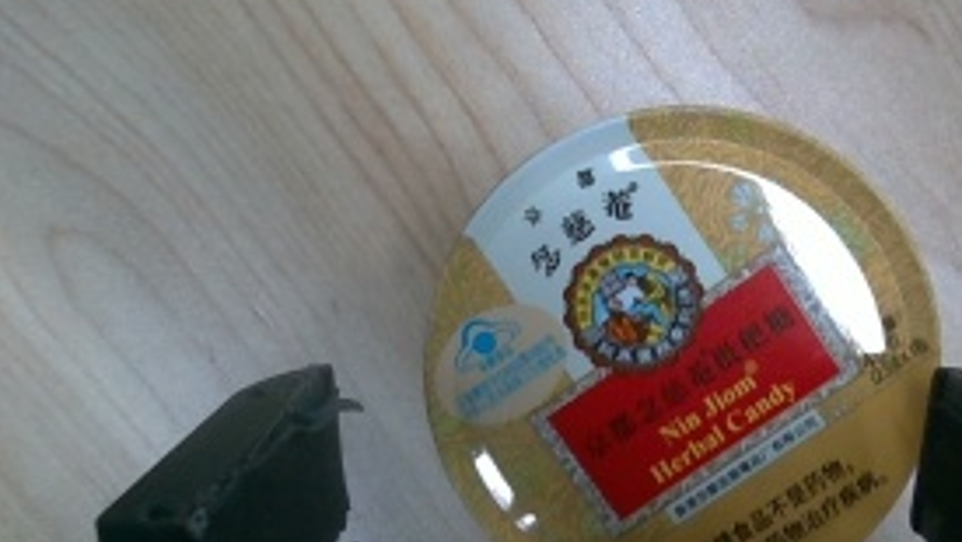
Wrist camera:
With a close-up lens at one fixed working distance, which of the round candy tin at pixel (687, 347) or the red label at pixel (655, 424) would take more scanning to image completely? -> the round candy tin
Which would leave less of the scene visible when the robot holds it up to its camera, the red label at pixel (655, 424) or the round candy tin at pixel (687, 347)? -> the round candy tin
Would you be wrong to say the red label at pixel (655, 424) is in neither the centre nor the left of the picture? -> no
